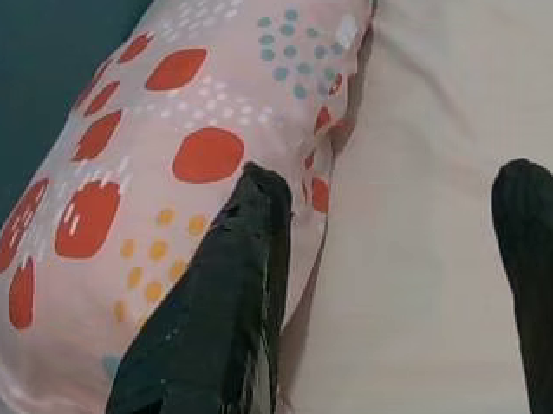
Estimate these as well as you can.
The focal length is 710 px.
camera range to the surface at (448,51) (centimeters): 70.7
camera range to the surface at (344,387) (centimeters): 54.6
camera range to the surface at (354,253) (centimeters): 61.6
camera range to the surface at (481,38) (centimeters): 69.2
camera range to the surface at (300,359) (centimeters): 58.3
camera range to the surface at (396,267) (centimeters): 58.3
